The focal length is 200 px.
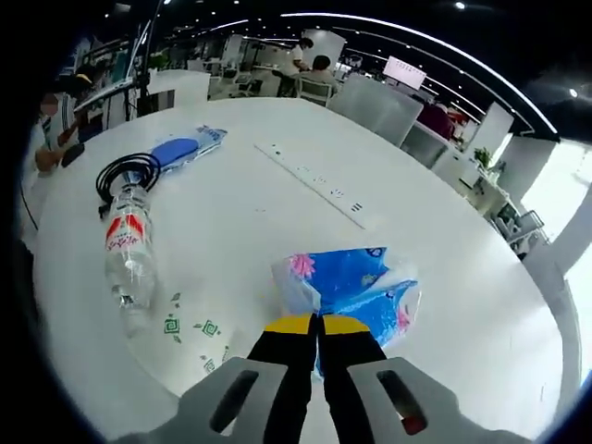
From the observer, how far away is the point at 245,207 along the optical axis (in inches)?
10.42

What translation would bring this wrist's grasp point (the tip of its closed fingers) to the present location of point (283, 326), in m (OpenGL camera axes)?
(-0.027, 0.001, 0.033)

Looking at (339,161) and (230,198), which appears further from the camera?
(339,161)

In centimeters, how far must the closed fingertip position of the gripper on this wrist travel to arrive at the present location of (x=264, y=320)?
8.3

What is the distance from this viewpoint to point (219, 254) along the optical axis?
204 mm

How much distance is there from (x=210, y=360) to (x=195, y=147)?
365mm

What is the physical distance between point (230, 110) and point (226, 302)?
62.2 cm

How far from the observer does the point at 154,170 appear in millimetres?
241

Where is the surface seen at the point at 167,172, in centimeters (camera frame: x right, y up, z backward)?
(-25.2, 9.2, -26.4)

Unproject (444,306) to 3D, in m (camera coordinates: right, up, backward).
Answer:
(0.209, -0.129, -0.243)

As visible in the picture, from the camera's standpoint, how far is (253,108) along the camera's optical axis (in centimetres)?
59.7

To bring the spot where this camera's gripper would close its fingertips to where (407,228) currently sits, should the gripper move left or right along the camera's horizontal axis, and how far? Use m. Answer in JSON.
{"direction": "right", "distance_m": 0.169}

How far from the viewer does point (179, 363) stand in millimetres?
75

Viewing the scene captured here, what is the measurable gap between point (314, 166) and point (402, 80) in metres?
2.895

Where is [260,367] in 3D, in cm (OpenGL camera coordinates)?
(-1.9, -5.3, -5.7)

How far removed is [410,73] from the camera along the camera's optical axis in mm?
1943

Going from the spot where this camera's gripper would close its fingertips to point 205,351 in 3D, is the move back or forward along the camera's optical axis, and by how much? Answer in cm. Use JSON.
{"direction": "back", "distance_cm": 3.4}

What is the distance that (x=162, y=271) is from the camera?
0.165 m

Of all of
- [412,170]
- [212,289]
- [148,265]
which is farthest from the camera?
[412,170]

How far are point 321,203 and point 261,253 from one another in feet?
0.464

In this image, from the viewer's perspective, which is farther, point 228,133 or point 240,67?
point 240,67

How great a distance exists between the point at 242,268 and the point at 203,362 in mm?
122

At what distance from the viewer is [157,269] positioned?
163 mm

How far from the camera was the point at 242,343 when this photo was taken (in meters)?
0.150

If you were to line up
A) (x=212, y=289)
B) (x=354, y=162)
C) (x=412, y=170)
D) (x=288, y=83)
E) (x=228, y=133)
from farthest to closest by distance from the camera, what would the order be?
(x=288, y=83)
(x=412, y=170)
(x=354, y=162)
(x=228, y=133)
(x=212, y=289)

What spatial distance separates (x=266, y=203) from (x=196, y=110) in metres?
0.518
